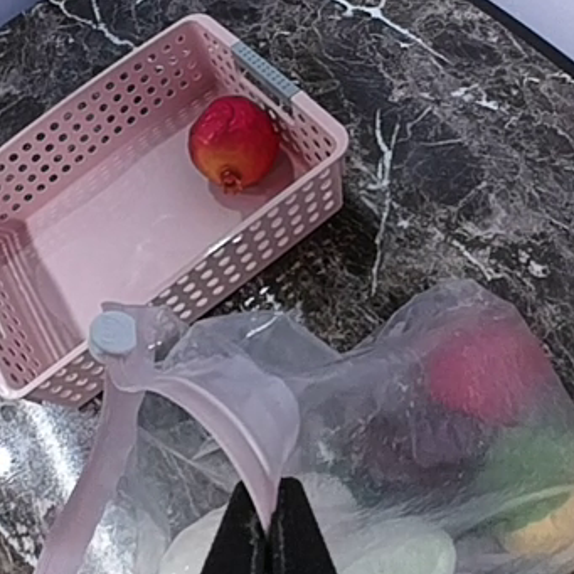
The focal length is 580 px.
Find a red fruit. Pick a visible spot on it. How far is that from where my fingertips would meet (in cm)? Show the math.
Where the fingertips would meet: at (269, 502), depth ≈ 9.4 cm
Red fruit: at (233, 137), depth ≈ 43.1 cm
Ahead = object depth - fingertip depth = 43.1 - 9.4 = 33.7 cm
Right of the fingertips ≈ -2.6 cm
Down from the fingertips ≈ -10.7 cm
Straight-line distance = √(ahead² + right² + down²) = √(33.7² + (-2.6)² + (-10.7)²) = 35.5 cm
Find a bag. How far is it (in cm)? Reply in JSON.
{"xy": [441, 453], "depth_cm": 29.0}
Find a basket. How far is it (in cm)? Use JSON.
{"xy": [90, 212], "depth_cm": 49.7}
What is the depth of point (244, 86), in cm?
48.6
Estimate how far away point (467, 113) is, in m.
0.476
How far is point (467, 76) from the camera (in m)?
0.495
